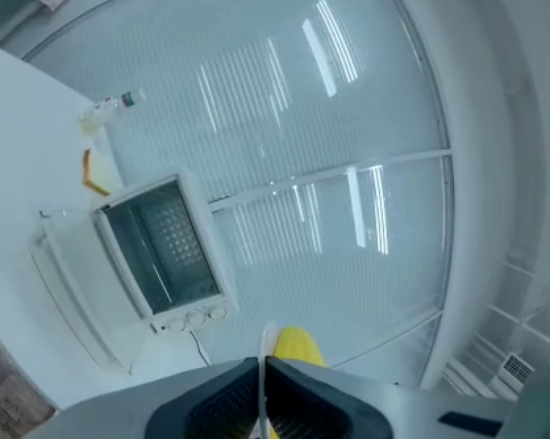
Out of the spot at pixel (228, 170) and the spot at pixel (223, 266), the one further from the camera is the spot at pixel (228, 170).
Of the pair the spot at pixel (394, 375) and the spot at pixel (308, 182), the one farther out is the spot at pixel (394, 375).
Looking through the camera, the spot at pixel (158, 313) is about 45 centimetres away.
The spot at pixel (426, 363) lies at roughly 127 centimetres from the camera.
The actual distance between the spot at pixel (158, 313) and the spot at pixel (394, 375) is close to 179 centimetres.
The vector from the spot at pixel (223, 266) to the spot at pixel (228, 170) has a length of 37 centimetres.
The spot at pixel (424, 264) has a depth from the camera of 104 centimetres.
